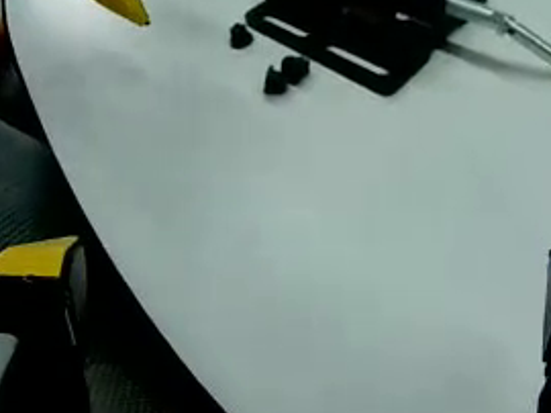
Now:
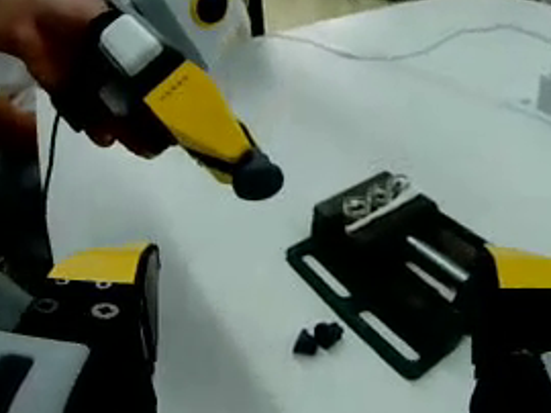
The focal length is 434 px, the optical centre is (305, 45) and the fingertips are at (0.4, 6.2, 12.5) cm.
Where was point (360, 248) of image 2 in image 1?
out of view
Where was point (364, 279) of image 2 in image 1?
[321, 15]
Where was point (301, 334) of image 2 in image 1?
[268, 73]
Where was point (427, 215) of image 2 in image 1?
out of view
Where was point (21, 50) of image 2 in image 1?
out of view
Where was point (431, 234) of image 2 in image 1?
out of view
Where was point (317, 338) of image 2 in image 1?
[285, 74]
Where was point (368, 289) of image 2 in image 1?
[327, 25]
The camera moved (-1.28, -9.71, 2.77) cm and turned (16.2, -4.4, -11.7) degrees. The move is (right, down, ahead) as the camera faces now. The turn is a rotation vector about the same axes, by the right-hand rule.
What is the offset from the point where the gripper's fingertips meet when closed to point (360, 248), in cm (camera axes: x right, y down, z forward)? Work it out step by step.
In image 1: out of view, so can't triangulate
Depth by eye ≈ 27.9 cm
Right of the camera ≈ 3.8 cm
Down from the camera ≈ 14.1 cm
From the fingertips = (right, down, depth) - fingertips = (3.8, 14.1, 27.9) - (0.4, 6.2, 12.5) = (3.4, 7.9, 15.4) cm
Between the fingers? no
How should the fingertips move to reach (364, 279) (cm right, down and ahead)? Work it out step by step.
In image 1: (321, 15)
Lens distortion: too large to triangulate
Depth by eye ≈ 28.1 cm
Right of the camera ≈ 4.3 cm
Down from the camera ≈ 16.9 cm
From the fingertips = (right, down, depth) - fingertips = (4.3, 16.9, 28.1) - (0.4, 6.2, 12.5) = (3.9, 10.7, 15.6) cm
Between the fingers? no
